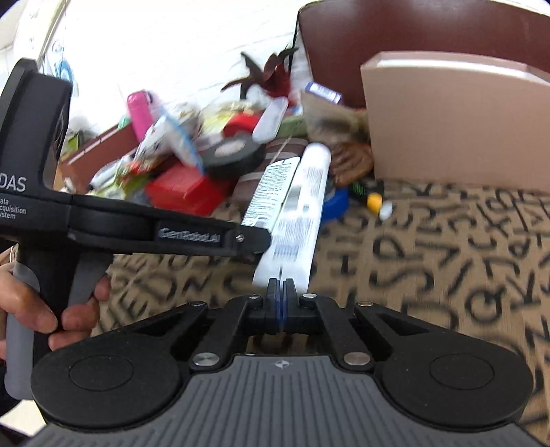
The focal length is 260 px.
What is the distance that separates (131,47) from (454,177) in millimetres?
878

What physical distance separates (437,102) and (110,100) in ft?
3.309

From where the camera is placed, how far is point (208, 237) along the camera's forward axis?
0.132 metres

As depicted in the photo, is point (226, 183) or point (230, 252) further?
point (226, 183)

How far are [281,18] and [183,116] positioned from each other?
0.320 meters

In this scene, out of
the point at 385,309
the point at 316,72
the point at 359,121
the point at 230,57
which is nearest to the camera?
the point at 385,309

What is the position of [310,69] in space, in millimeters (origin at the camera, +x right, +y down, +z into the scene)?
(56, -309, 447)

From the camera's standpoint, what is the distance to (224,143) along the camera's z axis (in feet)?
0.991

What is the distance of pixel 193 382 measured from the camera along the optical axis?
0.154 feet

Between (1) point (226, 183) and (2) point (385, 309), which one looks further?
(1) point (226, 183)

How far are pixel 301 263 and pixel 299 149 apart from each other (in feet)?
0.448

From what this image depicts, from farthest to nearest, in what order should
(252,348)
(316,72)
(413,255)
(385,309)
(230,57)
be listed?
(230,57) > (316,72) > (413,255) > (252,348) > (385,309)

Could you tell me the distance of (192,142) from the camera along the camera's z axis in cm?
34.7

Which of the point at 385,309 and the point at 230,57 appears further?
the point at 230,57

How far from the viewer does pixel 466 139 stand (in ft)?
0.604

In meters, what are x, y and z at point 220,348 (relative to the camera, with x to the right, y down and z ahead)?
(-0.016, 0.033, 0.061)

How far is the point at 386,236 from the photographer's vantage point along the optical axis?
0.629 ft

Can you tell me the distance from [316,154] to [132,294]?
0.224 metres

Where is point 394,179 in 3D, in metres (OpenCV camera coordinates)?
(0.118, -0.047, 0.250)

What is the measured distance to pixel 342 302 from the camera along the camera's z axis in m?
0.156

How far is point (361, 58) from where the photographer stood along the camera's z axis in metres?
0.388

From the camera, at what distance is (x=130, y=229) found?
98mm

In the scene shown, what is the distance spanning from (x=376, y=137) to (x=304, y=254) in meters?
0.138
